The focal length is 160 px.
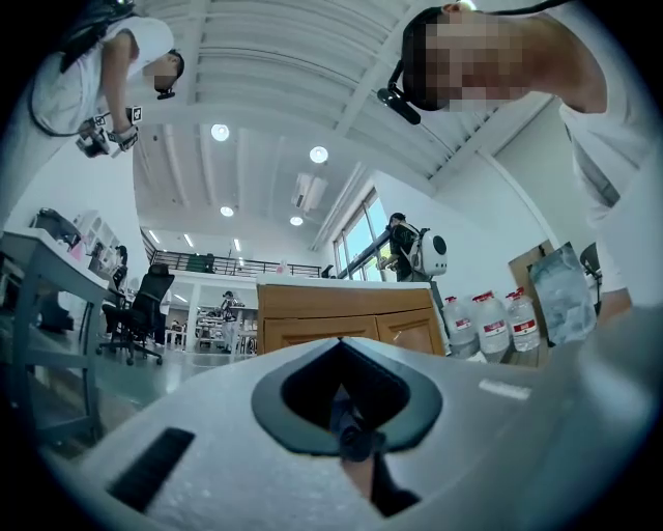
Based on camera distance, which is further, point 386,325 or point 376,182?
point 376,182

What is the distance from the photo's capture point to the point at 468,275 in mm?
1923

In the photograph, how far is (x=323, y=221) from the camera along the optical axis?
6925 millimetres

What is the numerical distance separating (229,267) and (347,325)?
735.3cm

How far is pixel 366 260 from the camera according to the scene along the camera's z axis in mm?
4744

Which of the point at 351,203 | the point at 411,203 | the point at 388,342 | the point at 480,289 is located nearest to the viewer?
the point at 388,342

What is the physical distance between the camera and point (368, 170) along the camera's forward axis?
4.358m

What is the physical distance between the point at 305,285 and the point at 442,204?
118.51 inches

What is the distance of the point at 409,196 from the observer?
10.027ft

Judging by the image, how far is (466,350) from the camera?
1.053 meters

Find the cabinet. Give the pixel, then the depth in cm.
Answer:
(347,316), 36.8 cm

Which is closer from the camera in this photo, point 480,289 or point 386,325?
point 386,325

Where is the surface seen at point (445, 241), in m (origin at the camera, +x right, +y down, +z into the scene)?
(1.881, -0.374, 2.314)

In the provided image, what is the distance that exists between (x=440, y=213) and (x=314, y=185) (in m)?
4.232

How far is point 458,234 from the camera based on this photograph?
2.106m

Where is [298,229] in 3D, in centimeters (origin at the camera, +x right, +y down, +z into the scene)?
(-182.8, -170.1, 771.3)

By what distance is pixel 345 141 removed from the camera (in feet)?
5.431

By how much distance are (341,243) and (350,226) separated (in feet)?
3.085
